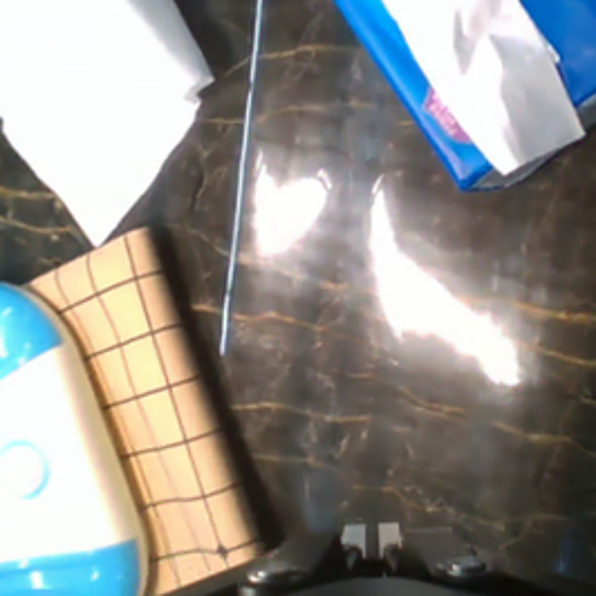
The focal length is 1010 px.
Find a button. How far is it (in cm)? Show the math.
Location: (19, 458)
Opposite edges: (24, 442), (24, 498)
Size in pixels = 498 − 442 = 56 px
Real size ≈ 2.5 cm
Distance from the camera = focal length × real size ÷ size in pixels = 1010 × 2.5 ÷ 56 = 45.1 cm
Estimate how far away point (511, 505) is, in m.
0.375
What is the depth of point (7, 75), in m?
0.446
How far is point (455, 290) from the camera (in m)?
0.374
